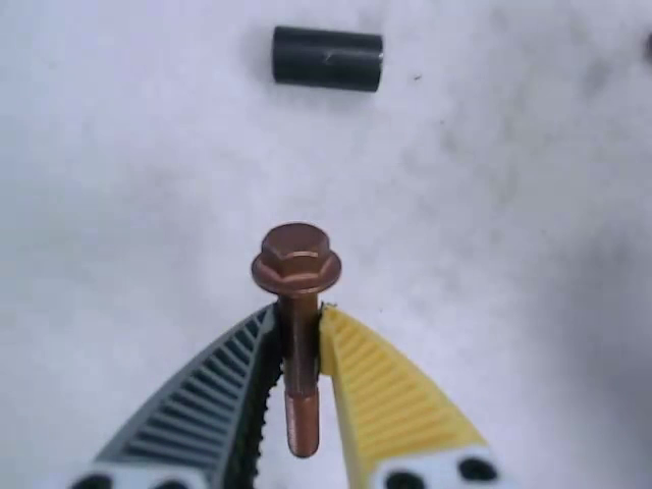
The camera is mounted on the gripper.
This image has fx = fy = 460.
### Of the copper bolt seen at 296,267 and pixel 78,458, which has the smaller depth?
the copper bolt seen at 296,267

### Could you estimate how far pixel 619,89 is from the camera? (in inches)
6in

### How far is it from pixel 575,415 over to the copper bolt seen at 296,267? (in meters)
0.17m

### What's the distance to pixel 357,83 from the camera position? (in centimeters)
15cm

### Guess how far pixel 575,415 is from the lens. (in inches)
8in

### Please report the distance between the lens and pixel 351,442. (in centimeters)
9cm

